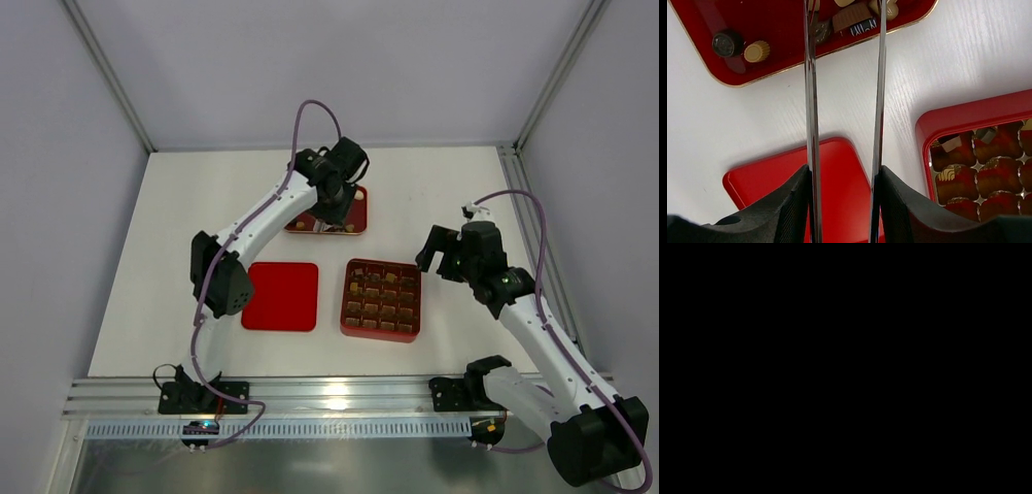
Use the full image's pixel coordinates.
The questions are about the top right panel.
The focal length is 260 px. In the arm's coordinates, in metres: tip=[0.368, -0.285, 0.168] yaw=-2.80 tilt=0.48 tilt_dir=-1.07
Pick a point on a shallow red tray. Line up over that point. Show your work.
Shallow red tray: at (738, 26)
Where the gripper would land: (857, 103)
Gap right in the image ≈ -0.121 m
Gap up in the image ≈ 0.079 m
Image right, in the arm's axes = (cos(yaw), sin(yaw)) = (cos(-2.80), sin(-2.80)) = (-0.942, -0.335)
Image up, in the arm's axes = (-sin(yaw), cos(yaw)) = (0.335, -0.942)
Move = gap right × image right + gap up × image up = -0.121 × (-0.942, -0.335) + 0.079 × (0.335, -0.942) = (0.140, -0.034) m
Target = tip + move = (0.368, -0.285) + (0.140, -0.034) = (0.508, -0.319) m
Length of the move = √(0.140² + (-0.034)²) = 0.144 m
Lined up before moving (within 0.02 m)? 0.144 ≥ 0.02, so no
